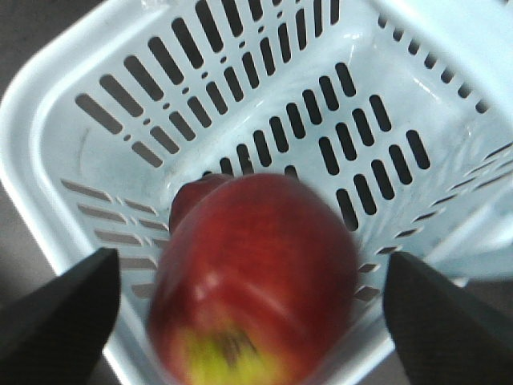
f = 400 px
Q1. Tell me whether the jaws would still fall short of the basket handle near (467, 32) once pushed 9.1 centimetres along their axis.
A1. Nope

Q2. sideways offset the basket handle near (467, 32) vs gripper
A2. 7.0 centimetres right

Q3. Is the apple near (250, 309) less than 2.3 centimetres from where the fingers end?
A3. Yep

